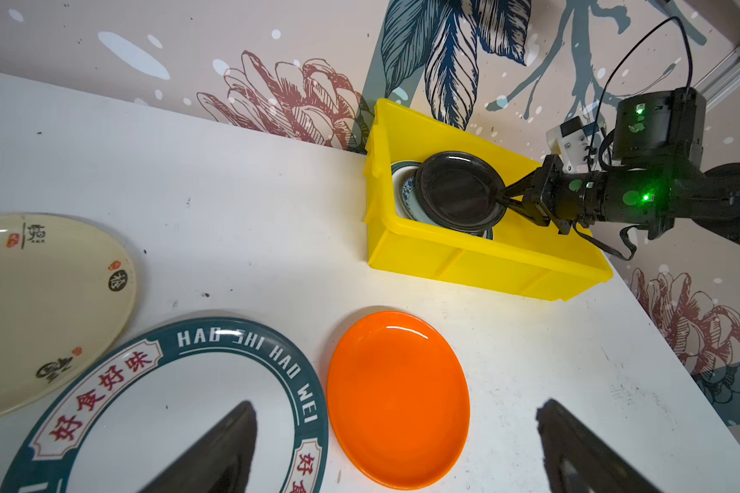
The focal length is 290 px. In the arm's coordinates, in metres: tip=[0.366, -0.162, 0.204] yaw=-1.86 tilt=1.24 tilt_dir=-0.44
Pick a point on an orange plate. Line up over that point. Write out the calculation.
Orange plate: pixel (396, 381)
Where the gripper would land: (297, 478)
Offset right in the image ≈ 0.081 m
Offset up in the image ≈ 0.081 m
Image right, in the arm's axes = (cos(yaw), sin(yaw)) = (cos(-1.86), sin(-1.86)) = (-0.285, -0.958)
Image up, in the arm's axes = (-sin(yaw), cos(yaw)) = (0.958, -0.285)
Move = offset right * image right + offset up * image up = 0.081 * (-0.285, -0.958) + 0.081 * (0.958, -0.285) = (0.055, -0.101) m
Goal = tip + move = (0.366, -0.162) + (0.055, -0.101) = (0.421, -0.263) m
Distance to move = sqrt(0.055^2 + (-0.101)^2) = 0.115 m
Already lined up (within 0.02 m)? 0.115 >= 0.02, so no
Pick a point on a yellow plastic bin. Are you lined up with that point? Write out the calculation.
Yellow plastic bin: pixel (538, 263)
Where the gripper would land: (297, 478)
Offset right in the image ≈ 0.241 m
Offset up in the image ≈ 0.211 m
Image right, in the arm's axes = (cos(yaw), sin(yaw)) = (cos(-1.86), sin(-1.86)) = (-0.285, -0.958)
Image up, in the arm's axes = (-sin(yaw), cos(yaw)) = (0.958, -0.285)
Move = offset right * image right + offset up * image up = 0.241 * (-0.285, -0.958) + 0.211 * (0.958, -0.285) = (0.133, -0.291) m
Goal = tip + move = (0.366, -0.162) + (0.133, -0.291) = (0.499, -0.453) m
Distance to move = sqrt(0.133^2 + (-0.291)^2) = 0.320 m
Lined up (within 0.02 m)? 0.320 >= 0.02, so no
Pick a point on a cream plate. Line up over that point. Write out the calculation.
Cream plate: pixel (61, 271)
Where the gripper would land: (297, 478)
Offset right in the image ≈ -0.216 m
Offset up in the image ≈ 0.117 m
Image right, in the arm's axes = (cos(yaw), sin(yaw)) = (cos(-1.86), sin(-1.86)) = (-0.285, -0.958)
Image up, in the arm's axes = (-sin(yaw), cos(yaw)) = (0.958, -0.285)
Move = offset right * image right + offset up * image up = -0.216 * (-0.285, -0.958) + 0.117 * (0.958, -0.285) = (0.174, 0.174) m
Goal = tip + move = (0.366, -0.162) + (0.174, 0.174) = (0.540, 0.012) m
Distance to move = sqrt(0.174^2 + 0.174^2) = 0.246 m
Already lined up (within 0.02 m)? 0.246 >= 0.02, so no
